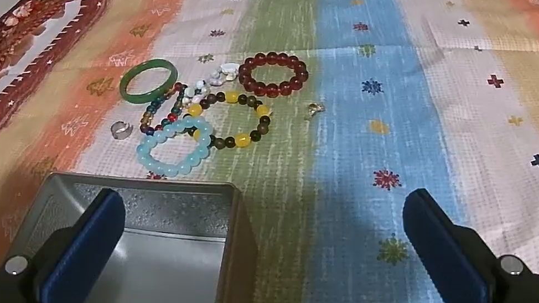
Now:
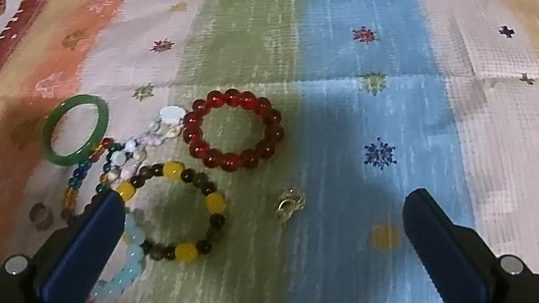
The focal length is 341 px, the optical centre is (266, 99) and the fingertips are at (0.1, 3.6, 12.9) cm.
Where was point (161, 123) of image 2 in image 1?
[221, 72]
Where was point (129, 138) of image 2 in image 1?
[197, 81]
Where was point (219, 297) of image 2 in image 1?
[267, 165]
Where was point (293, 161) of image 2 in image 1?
[315, 90]
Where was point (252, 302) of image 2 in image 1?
[290, 164]
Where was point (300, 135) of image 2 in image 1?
[319, 77]
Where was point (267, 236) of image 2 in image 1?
[299, 128]
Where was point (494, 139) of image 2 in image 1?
[451, 79]
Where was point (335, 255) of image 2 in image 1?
[346, 135]
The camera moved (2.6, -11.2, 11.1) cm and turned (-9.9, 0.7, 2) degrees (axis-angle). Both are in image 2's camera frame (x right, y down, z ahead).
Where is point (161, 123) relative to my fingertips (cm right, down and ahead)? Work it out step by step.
Same point in image 1: (221, 72)
Lens distortion: small
Without the rotation = (221, 72) rotated by (9.9, -0.7, -2) degrees = (213, 13)
Shift in y = 13 − 123 = -110 px
Pixels from centre = 13 − 99 = -86 px
Depth = (focal length × move down − pixels from centre × move ahead) / shift = (341 × (-11.2) − (-86) × 11.1) / (-110) = (-3819.2 − (-954.6)) / (-110) = -2864.6 / (-110) = 26.0 cm
Right of the camera ≈ -8.3 cm
Down from the camera ≈ 1.9 cm
From the fingertips = (right, down, depth) − fingertips = (-8.3, 1.9, 26.0) − (0.1, 3.6, 12.9) = (-8.4, -1.7, 13.1) cm
Would the fingertips close on that exact spot? no
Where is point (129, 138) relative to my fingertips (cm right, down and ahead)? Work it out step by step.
Same point in image 1: (197, 81)
Lens distortion: small
Without the rotation = (197, 81) rotated by (9.9, -0.7, -2) degrees = (189, 23)
Shift in y = 23 − 138 = -115 px
Pixels from centre = 23 − 99 = -76 px
Depth = (focal length × move down − pixels from centre × move ahead) / shift = (341 × (-11.2) − (-76) × 11.1) / (-115) = (-3819.2 − (-843.6)) / (-115) = -2975.6 / (-115) = 25.9 cm
Right of the camera ≈ -11.1 cm
Down from the camera ≈ 3.2 cm
From the fingertips = (right, down, depth) − fingertips = (-11.1, 3.2, 25.9) − (0.1, 3.6, 12.9) = (-11.2, -0.4, 13.0) cm
Would the fingertips close on that exact spot? no
